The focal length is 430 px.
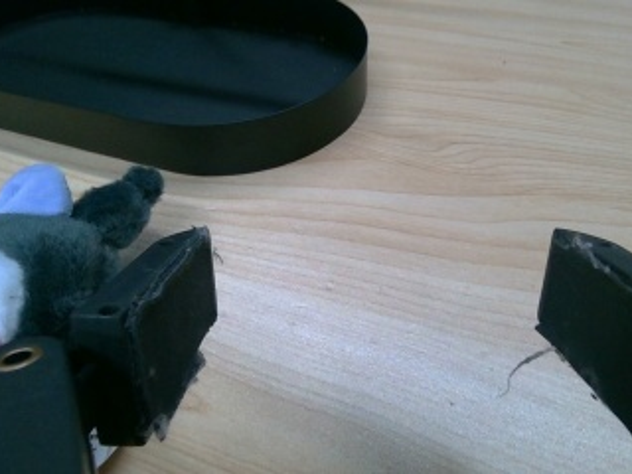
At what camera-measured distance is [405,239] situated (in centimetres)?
17.7

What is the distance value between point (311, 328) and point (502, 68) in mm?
211

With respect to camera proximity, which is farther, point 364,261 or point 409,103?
point 409,103

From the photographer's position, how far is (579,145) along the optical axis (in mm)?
209

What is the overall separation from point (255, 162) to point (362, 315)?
0.094 meters

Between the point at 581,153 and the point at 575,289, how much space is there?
15.7 cm

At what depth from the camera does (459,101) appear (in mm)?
240

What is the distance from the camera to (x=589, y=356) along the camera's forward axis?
78 millimetres

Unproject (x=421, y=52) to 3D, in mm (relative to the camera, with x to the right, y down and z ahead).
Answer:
(70, -122, 279)

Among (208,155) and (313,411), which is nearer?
(313,411)

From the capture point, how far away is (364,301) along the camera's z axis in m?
0.160

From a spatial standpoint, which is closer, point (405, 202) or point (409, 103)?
point (405, 202)

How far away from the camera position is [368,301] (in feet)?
0.526

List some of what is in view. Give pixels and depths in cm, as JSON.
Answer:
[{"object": "plush", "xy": [10, 267], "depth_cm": 11.9}]

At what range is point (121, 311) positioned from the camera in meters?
0.067

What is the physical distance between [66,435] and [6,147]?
0.246m

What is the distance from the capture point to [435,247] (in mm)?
174

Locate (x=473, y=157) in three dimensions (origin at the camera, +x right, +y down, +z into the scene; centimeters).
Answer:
(7.8, -4.0, 20.8)
